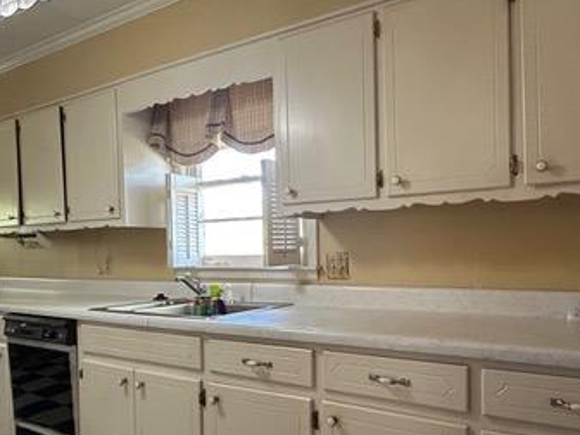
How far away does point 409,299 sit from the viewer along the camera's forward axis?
1.93 meters

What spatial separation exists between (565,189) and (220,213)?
76.8 inches

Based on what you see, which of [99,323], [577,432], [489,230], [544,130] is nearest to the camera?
[577,432]

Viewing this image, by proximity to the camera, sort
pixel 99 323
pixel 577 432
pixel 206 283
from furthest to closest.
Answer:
pixel 206 283 > pixel 99 323 > pixel 577 432

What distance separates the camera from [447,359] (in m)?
1.26

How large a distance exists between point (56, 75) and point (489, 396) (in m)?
3.39

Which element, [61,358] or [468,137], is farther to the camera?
[61,358]

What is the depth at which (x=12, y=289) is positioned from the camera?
4125 mm

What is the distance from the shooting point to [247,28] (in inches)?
97.0

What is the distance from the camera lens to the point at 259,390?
1688 millimetres

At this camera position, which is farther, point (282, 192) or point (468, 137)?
point (282, 192)

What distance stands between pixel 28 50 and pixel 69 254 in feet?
4.57

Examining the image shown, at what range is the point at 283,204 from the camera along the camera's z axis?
2.07 m

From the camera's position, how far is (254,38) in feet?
7.46

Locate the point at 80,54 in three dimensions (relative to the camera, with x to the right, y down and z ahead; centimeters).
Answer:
(-127, -99, 336)

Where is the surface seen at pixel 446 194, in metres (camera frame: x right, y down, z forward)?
(0.56, -0.08, 1.63)

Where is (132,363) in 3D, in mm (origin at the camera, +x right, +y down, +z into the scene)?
(-671, 653, 2168)

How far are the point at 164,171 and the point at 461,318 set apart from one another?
2059 millimetres

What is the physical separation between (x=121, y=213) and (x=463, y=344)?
2219 mm

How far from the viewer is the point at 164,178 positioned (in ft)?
9.97

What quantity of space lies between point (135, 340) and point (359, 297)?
0.99 metres

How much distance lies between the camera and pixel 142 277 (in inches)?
125
